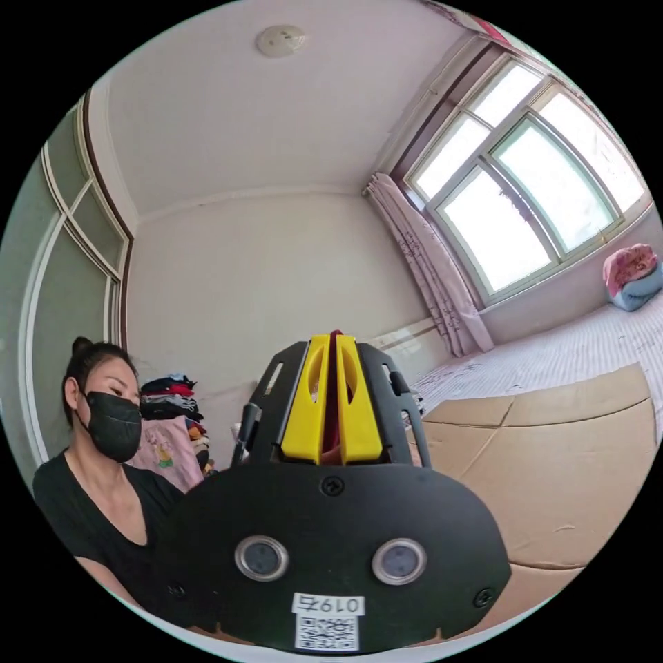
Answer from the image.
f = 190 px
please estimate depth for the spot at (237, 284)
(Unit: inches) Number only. 63.0
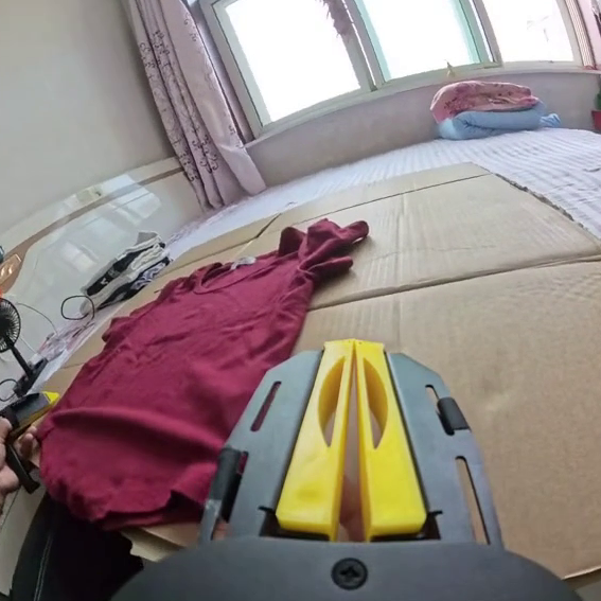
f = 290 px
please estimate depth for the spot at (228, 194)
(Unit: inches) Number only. 89.8
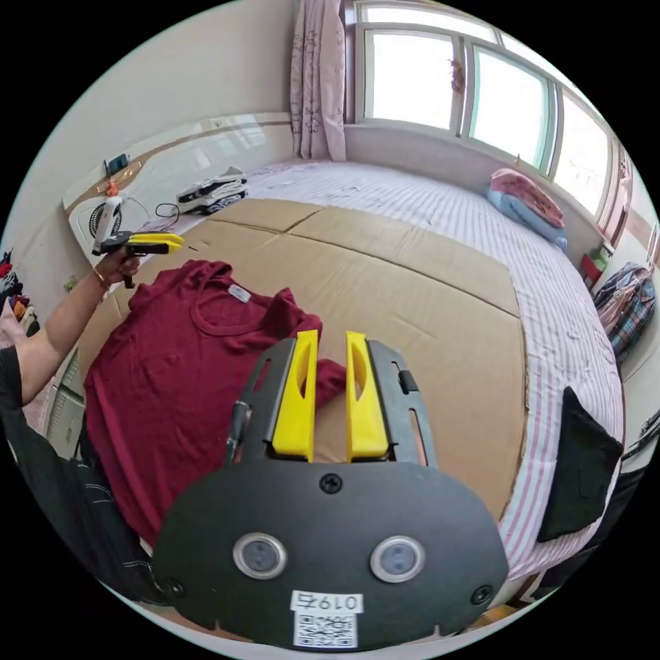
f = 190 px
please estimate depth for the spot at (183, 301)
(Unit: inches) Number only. 13.5
